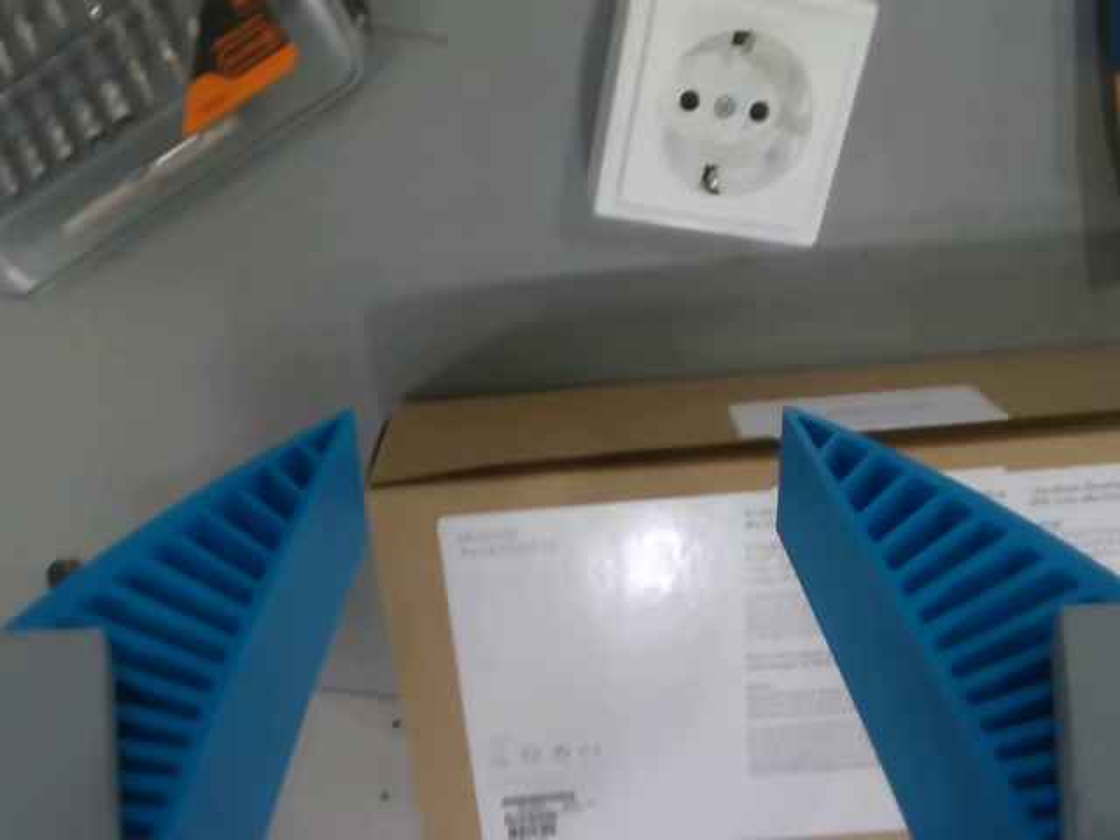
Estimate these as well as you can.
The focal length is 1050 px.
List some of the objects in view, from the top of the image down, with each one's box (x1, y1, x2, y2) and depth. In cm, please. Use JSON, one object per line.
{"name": "white power socket", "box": [592, 0, 877, 245], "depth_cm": 28.5}
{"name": "cardboard box", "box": [369, 350, 1120, 840], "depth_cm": 30.5}

